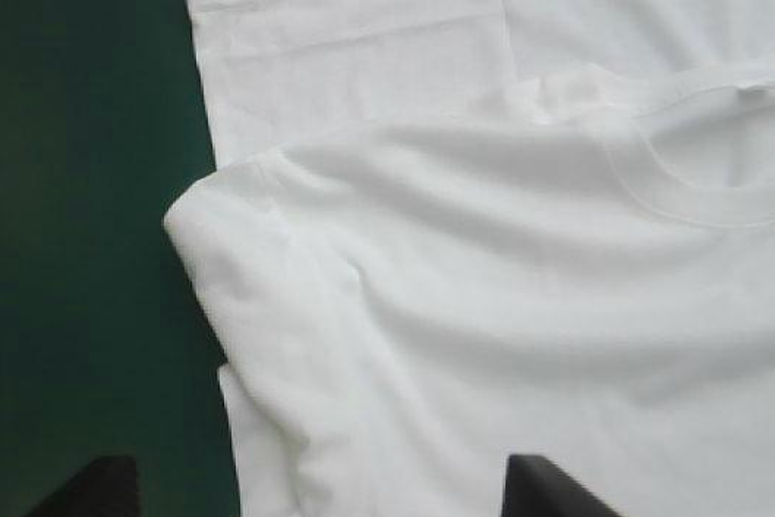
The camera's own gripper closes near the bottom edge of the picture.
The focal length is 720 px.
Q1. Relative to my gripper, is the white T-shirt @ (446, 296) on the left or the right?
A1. Easy: right.

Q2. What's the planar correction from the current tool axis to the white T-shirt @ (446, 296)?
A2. The gripper should go 6.4 cm right and 4.6 cm down.

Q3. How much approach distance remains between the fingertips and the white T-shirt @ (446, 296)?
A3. 23.8 cm forward.

